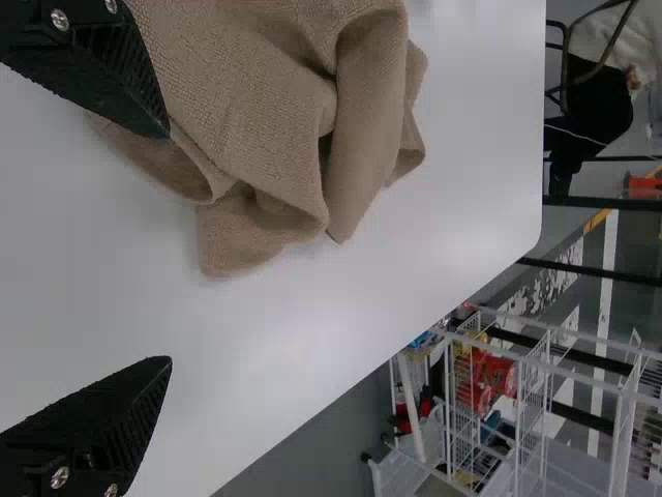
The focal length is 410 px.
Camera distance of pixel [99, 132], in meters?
0.246
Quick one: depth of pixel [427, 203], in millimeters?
518
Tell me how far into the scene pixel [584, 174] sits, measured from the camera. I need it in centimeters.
379.7
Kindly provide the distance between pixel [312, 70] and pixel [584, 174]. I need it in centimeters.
424.7
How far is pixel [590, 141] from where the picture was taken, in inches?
74.0
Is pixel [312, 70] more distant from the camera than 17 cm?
Yes
